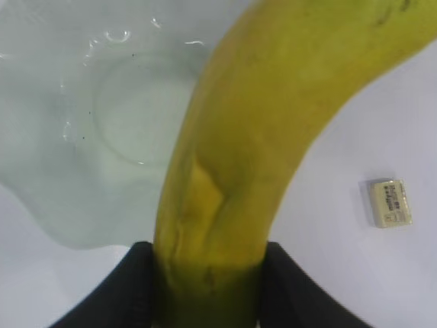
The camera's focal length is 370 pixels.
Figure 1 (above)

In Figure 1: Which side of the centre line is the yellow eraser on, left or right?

Right.

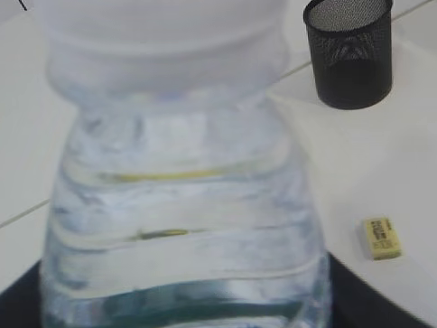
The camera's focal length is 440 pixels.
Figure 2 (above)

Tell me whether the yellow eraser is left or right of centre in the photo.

Right.

